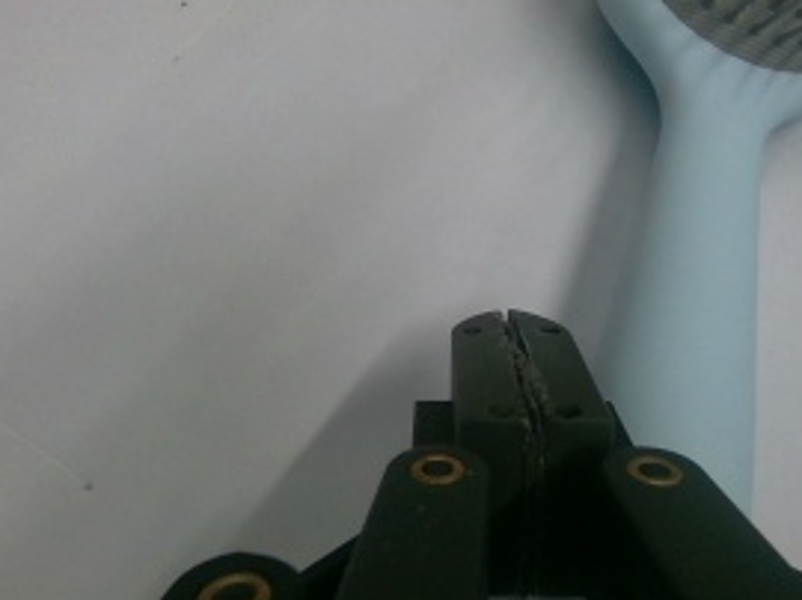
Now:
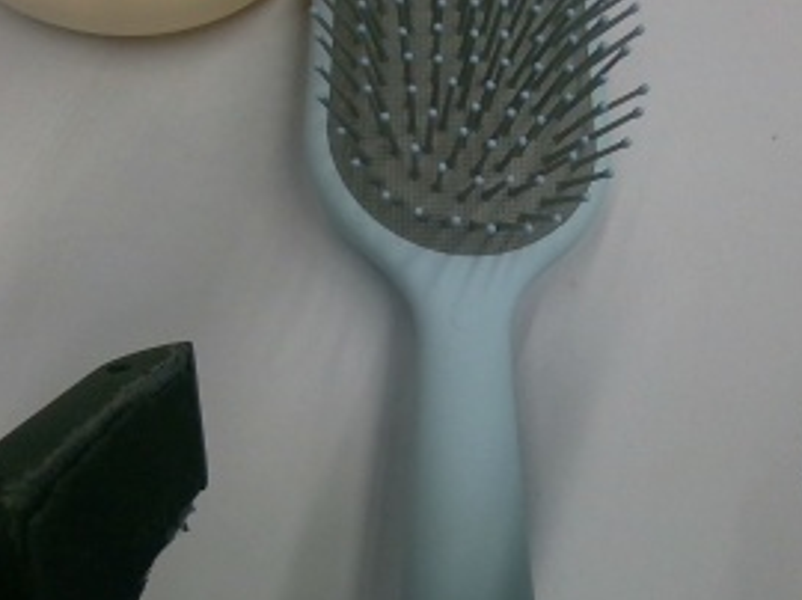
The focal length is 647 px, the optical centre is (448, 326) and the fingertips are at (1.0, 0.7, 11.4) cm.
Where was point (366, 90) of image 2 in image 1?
out of view
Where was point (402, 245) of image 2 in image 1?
[680, 29]
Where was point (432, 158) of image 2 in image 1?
out of view
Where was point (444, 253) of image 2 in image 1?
[721, 51]
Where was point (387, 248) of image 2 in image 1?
[663, 30]
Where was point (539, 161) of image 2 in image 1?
out of view
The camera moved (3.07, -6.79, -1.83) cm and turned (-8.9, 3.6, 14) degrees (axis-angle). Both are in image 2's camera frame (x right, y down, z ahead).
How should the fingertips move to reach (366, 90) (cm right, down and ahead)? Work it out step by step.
Same point in image 1: out of view, so can't triangulate
Estimated depth: about 13.9 cm
Right of the camera = (x - centre x) * depth / focal length = (366 - 448) * 13.9 / 647 = -1.8 cm
Down from the camera = (y - centre y) * depth / focal length = (90 - 326) * 13.9 / 647 = -5.1 cm
Offset = (right, down, depth) - fingertips = (-1.8, -5.1, 13.9) - (1.0, 0.7, 11.4) = (-2.8, -5.8, 2.5) cm
Between the fingers? no
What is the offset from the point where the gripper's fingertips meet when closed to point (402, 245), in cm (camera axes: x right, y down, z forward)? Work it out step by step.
Same point in image 1: (680, 29)
Lens distortion: small
Without the rotation = (680, 29) rotated by (8.9, -3.6, -14) degrees = (558, -144)
Parallax in y = -144 - 245 = -389 px
Pixels from centre = -144 - 326 = -470 px
Depth = (focal length * move down - pixels from centre * move ahead) / parallax = (647 * (-6.79) - (-470) * (-1.83)) / (-389) = (-4393.13 - 860.1) / (-389) = -5253.23 / (-389) = 13.5 cm
Right of the camera = (x - centre x) * depth / focal length = (402 - 448) * 13.5 / 647 = -1.0 cm
Down from the camera = (y - centre y) * depth / focal length = (245 - 326) * 13.5 / 647 = -1.7 cm
Offset = (right, down, depth) - fingertips = (-1.0, -1.7, 13.5) - (1.0, 0.7, 11.4) = (-2.0, -2.4, 2.1) cm
Between the fingers? no
